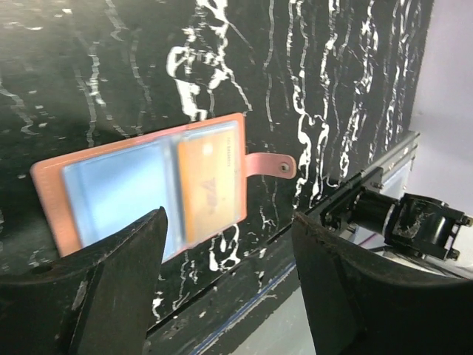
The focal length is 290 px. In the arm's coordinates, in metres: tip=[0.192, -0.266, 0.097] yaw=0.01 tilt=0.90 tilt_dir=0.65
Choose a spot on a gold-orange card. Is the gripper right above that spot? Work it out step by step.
Gold-orange card: at (209, 151)
Spot straight below the gripper: (152, 178)
Gap right in the picture ≈ 0.051 m
Gap up in the picture ≈ 0.008 m
Picture right, in the arm's axes = (cos(yaw), sin(yaw)) = (cos(0.01), sin(0.01)) = (1.000, 0.010)
Picture up, in the arm's axes = (-sin(yaw), cos(yaw)) = (-0.010, 1.000)
Move = gap right × picture right + gap up × picture up = 0.051 × (1.000, 0.010) + 0.008 × (-0.010, 1.000) = (0.051, 0.009) m
New position = tip + move = (0.192, -0.266) + (0.051, 0.009) = (0.243, -0.257) m
Length of the move = √(0.051² + 0.009²) = 0.052 m
Lined up (within 0.02 m)? 0.052 ≥ 0.02, so no
